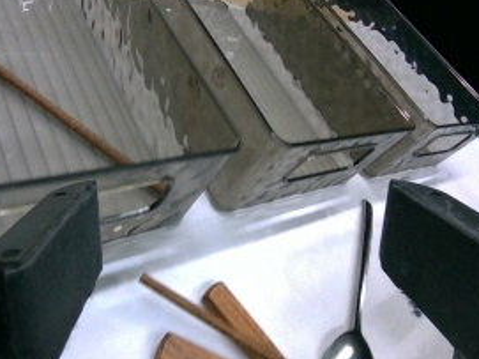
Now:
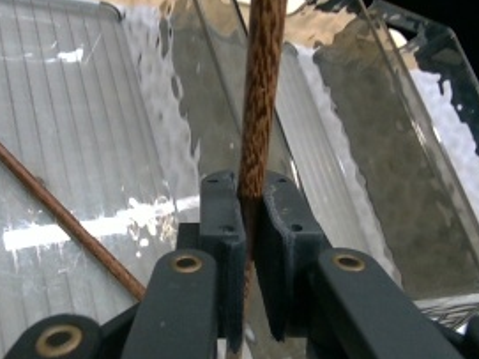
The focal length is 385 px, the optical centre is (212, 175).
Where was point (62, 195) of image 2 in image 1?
[27, 82]
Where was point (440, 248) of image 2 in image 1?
[370, 109]
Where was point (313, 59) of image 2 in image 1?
[245, 12]
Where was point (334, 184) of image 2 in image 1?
[276, 93]
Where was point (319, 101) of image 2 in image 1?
[250, 35]
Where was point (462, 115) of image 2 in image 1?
[387, 35]
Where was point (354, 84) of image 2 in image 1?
[275, 13]
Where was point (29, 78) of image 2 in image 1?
out of view
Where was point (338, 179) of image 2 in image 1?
[279, 90]
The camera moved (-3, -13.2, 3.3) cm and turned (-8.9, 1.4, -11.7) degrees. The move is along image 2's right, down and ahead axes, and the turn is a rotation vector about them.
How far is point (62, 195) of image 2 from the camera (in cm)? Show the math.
In image 1: (27, 82)
Lens distortion: small
Without the rotation = (27, 82) rotated by (8.9, -1.4, 11.7) degrees = (35, -26)
Disparity in y = -26 - 195 = -221 px
Pixels from centre = -26 - 175 = -201 px
Depth = (focal length * move down - pixels from centre * move ahead) / disparity = (385 * (-13.2) - (-201) * 3.3) / (-221) = (-5082 - (-663.3)) / (-221) = -4418.7 / (-221) = 20.0 cm
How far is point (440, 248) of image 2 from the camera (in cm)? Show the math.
In image 1: (370, 109)
Lens distortion: small
Without the rotation = (370, 109) rotated by (8.9, -1.4, 11.7) degrees = (381, 81)
Disparity in y = 81 - 248 = -167 px
Pixels from centre = 81 - 175 = -94 px
Depth = (focal length * move down - pixels from centre * move ahead) / disparity = (385 * (-13.2) - (-94) * 3.3) / (-167) = (-5082 - (-310.2)) / (-167) = -4771.8 / (-167) = 28.6 cm
